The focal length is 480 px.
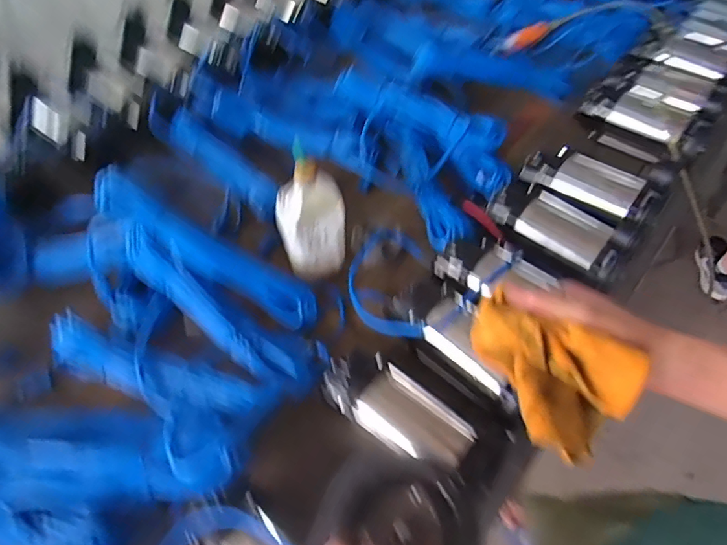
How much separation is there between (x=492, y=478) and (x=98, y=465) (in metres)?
0.475

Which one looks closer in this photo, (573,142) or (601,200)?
(601,200)

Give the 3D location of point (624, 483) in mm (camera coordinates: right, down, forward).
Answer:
(792, 639, 1466)

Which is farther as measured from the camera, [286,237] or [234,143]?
[234,143]

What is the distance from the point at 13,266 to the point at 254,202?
40.7cm

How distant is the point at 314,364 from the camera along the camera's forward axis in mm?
689

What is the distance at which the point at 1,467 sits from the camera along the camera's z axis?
1.893 ft

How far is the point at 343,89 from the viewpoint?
3.419 feet

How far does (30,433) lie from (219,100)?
70.8cm

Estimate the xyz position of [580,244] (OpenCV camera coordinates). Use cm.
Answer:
(34.5, -4.4, 77.1)

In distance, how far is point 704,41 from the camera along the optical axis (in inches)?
46.50

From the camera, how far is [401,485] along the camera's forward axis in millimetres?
420

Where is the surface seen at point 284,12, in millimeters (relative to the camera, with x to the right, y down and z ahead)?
(-211, -691, 1284)

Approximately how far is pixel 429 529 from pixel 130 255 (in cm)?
58.1

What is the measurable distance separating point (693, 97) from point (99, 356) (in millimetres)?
1218

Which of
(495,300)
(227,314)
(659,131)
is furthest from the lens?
(659,131)

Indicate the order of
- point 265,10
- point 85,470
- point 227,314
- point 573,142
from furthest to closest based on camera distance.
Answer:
point 265,10
point 573,142
point 227,314
point 85,470

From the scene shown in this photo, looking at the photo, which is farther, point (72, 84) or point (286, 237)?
point (72, 84)

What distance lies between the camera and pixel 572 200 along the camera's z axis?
866 mm

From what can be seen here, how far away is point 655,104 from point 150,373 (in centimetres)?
108.2

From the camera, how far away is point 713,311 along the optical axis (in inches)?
70.56

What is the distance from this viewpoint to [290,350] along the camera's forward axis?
70.3cm

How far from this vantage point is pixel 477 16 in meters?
1.239
